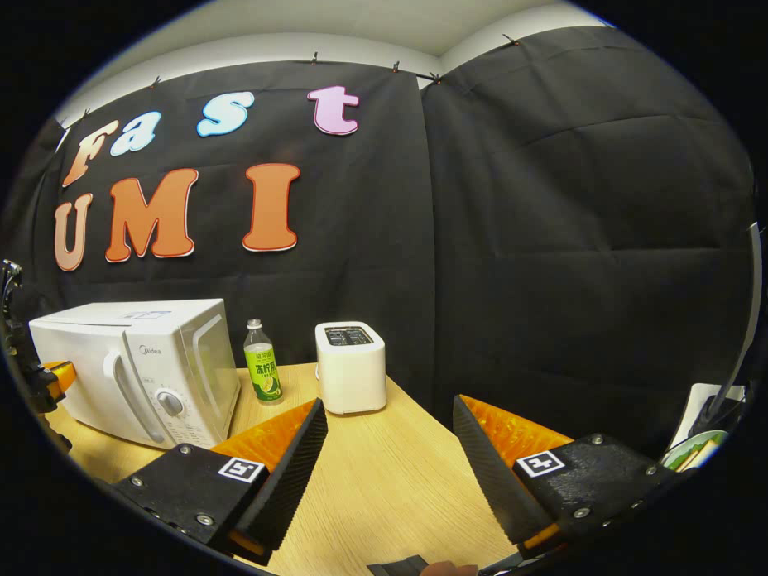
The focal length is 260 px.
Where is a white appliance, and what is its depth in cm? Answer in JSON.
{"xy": [351, 347], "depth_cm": 43.6}
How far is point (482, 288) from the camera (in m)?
0.768
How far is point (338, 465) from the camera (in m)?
0.294
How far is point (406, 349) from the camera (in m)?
0.887
